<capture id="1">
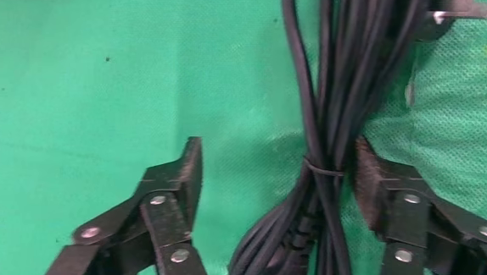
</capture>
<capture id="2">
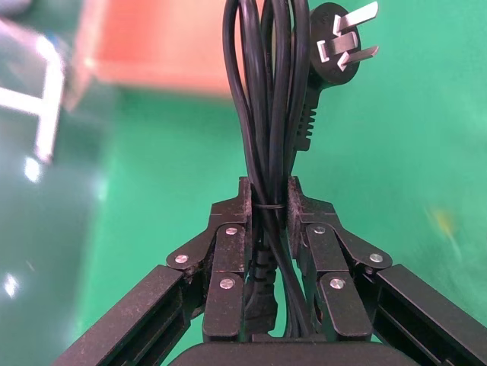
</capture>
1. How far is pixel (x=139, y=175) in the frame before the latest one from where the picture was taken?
0.216 m
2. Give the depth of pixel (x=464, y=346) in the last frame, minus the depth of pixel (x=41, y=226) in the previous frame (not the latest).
-0.189 m
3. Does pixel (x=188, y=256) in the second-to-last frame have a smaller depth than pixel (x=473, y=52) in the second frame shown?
yes
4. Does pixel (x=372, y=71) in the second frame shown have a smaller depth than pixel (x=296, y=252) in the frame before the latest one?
no
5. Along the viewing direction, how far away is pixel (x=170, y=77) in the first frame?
0.196 m
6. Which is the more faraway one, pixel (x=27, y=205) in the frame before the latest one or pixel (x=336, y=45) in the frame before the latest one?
pixel (x=27, y=205) in the frame before the latest one
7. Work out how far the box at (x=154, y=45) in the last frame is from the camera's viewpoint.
0.385 m
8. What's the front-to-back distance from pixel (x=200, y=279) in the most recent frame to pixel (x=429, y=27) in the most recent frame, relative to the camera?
0.140 m
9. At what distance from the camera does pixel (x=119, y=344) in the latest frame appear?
0.077 m
